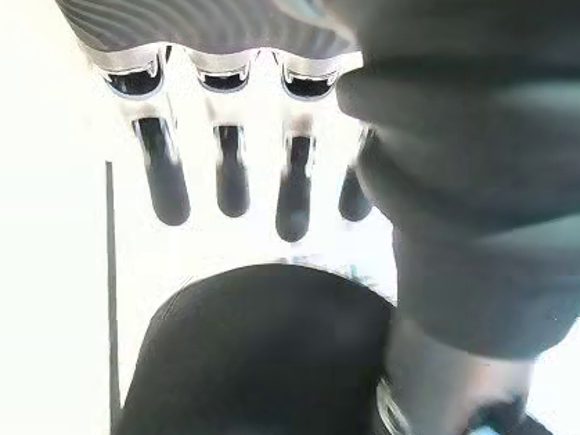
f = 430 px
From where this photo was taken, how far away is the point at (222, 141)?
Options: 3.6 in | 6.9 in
6.9 in

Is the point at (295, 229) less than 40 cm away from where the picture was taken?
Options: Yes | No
Yes

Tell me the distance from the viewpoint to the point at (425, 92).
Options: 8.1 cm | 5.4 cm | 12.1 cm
5.4 cm

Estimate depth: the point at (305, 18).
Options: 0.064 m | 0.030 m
0.064 m

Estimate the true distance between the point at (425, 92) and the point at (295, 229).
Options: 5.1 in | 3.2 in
5.1 in

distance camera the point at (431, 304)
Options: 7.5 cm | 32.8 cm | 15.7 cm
7.5 cm

